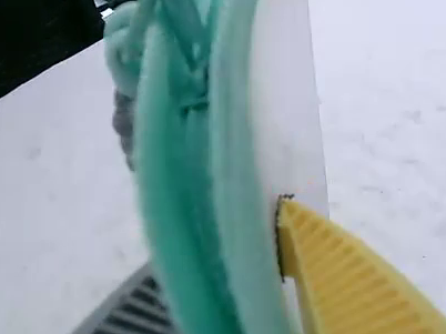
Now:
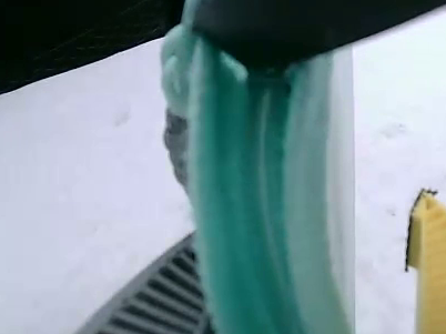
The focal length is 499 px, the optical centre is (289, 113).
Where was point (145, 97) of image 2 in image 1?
[56, 119]
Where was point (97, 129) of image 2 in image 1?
[10, 164]
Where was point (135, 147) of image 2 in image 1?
[54, 173]
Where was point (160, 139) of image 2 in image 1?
[78, 159]
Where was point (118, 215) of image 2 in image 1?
[47, 247]
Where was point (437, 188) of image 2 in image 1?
[358, 146]
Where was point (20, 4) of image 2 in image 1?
out of view
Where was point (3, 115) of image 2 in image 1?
out of view
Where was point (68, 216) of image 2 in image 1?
out of view
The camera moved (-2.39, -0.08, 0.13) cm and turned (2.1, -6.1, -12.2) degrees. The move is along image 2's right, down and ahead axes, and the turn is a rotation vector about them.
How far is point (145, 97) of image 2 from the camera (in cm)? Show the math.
Same point in image 1: (56, 119)
Lens distortion: small
With the camera's turn undone = (56, 119) rotated by (-2.1, 6.1, 12.2) degrees = (120, 95)
Shift in x = 120 - 145 = -25 px
Pixels from centre = 120 - 289 = -169 px
Depth = (focal length * move right - pixels from centre * move ahead) / shift = (499 * (-2.39) - (-169) * 0.13) / (-25) = (-1192.61 - (-21.97)) / (-25) = -1170.64 / (-25) = 46.8 cm
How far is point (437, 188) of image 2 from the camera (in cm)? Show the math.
Same point in image 1: (358, 146)
Lens distortion: small
With the camera's turn undone = (358, 146) rotated by (-2.1, 6.1, 12.2) degrees = (402, 185)
Shift in x = 402 - 437 = -35 px
Pixels from centre = 402 - 289 = 113 px
Depth = (focal length * move right - pixels from centre * move ahead) / shift = (499 * (-2.39) - 113 * 0.13) / (-35) = (-1192.61 - 14.69) / (-35) = -1207.3 / (-35) = 34.5 cm
